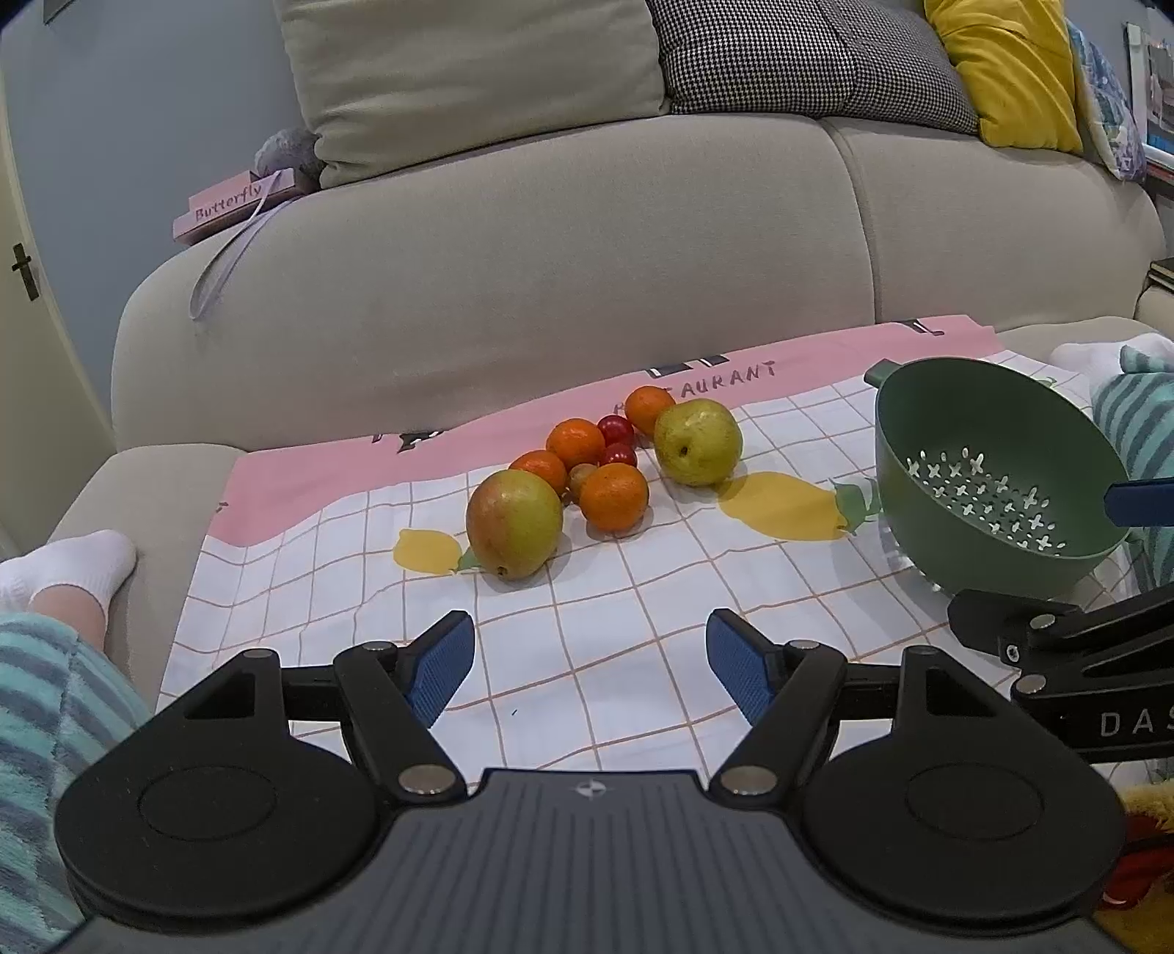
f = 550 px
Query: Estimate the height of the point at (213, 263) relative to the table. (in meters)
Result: approx. 0.217 meters
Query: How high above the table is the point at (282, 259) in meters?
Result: approx. 0.190 meters
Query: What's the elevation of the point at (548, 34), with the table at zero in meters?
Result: approx. 0.362 meters
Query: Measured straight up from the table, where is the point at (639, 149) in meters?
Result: approx. 0.208 meters
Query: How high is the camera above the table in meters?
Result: approx. 0.254 meters
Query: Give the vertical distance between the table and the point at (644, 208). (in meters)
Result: approx. 0.146 meters
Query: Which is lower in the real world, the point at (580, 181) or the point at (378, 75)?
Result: the point at (580, 181)
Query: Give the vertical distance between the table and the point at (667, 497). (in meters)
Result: approx. 0.000 meters
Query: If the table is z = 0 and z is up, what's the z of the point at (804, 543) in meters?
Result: approx. 0.000 meters
